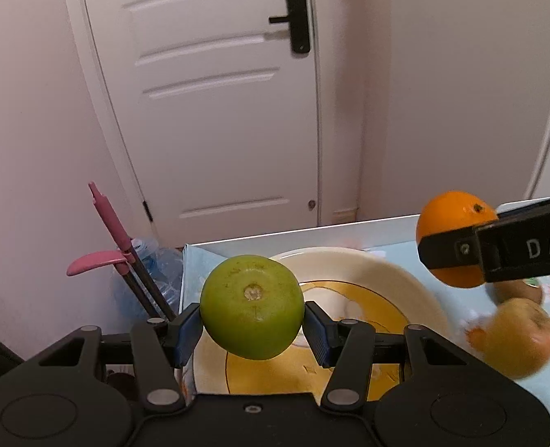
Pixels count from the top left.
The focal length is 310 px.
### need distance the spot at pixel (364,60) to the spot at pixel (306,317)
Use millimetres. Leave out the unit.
1132

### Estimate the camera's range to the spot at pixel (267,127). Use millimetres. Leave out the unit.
1137

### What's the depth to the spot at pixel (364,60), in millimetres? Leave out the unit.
997

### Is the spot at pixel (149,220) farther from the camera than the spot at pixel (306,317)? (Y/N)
Y

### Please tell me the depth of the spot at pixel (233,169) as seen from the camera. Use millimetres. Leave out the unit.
1234

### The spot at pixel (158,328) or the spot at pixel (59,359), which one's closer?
spot at pixel (59,359)

